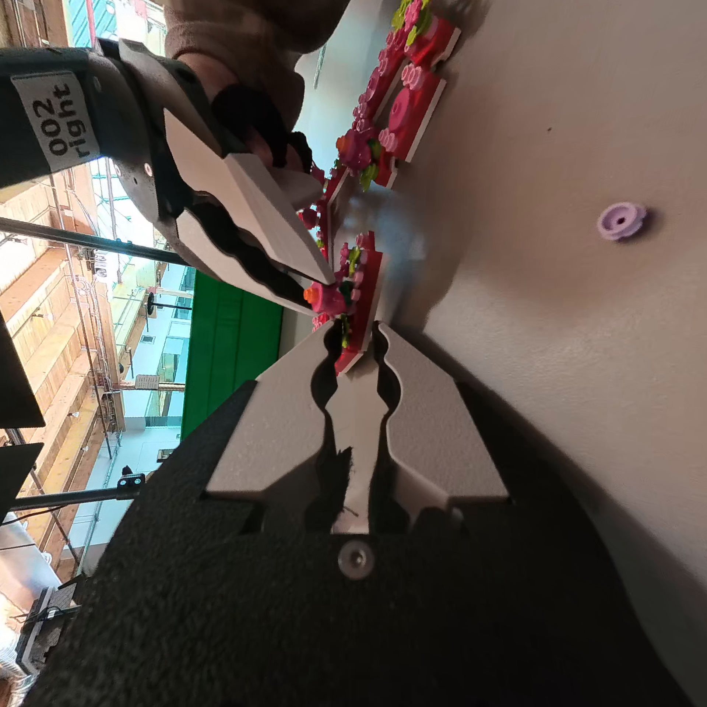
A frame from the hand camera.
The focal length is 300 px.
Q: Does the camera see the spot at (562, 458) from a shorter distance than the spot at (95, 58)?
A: Yes
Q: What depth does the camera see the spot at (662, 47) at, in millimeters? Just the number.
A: 63
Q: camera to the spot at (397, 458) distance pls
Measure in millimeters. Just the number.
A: 71
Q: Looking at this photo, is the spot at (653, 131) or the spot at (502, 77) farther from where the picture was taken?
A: spot at (502, 77)
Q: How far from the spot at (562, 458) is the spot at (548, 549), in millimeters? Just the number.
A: 27
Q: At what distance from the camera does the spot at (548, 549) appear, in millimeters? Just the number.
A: 55
